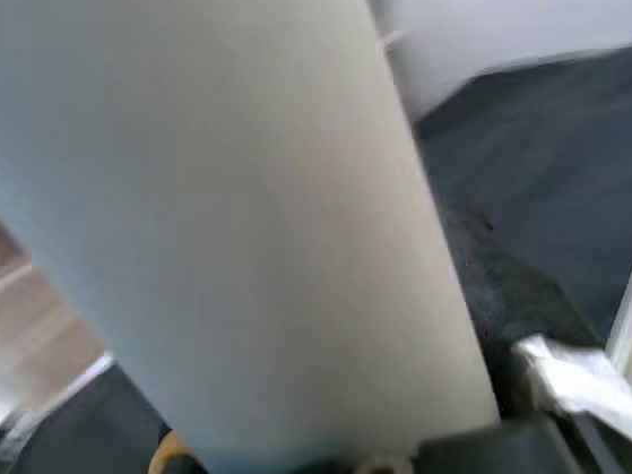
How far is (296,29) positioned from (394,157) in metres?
0.019

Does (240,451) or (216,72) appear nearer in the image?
(216,72)

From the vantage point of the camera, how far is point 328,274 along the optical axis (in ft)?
0.180

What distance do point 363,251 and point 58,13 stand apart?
3.9 cm

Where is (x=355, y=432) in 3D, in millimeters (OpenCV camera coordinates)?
(6, 27, 64)

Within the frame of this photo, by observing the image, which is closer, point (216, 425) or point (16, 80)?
point (16, 80)

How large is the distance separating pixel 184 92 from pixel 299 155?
0.013m

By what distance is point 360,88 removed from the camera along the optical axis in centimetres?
5.3

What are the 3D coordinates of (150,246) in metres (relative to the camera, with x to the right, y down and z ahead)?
(-0.018, 0.001, 0.050)

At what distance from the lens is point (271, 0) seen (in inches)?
1.79

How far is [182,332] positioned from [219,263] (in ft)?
0.036

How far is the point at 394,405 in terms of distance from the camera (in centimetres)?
6.3

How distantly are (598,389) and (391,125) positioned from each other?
5.0cm

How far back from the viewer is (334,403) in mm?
61

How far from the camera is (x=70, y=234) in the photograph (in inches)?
1.98

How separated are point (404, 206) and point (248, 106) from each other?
2.3 cm

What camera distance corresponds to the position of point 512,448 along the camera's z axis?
2.19 inches

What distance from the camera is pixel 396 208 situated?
0.057 m

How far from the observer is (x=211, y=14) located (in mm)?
44

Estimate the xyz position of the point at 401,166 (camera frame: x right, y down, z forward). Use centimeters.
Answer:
(1.1, -0.9, 5.8)
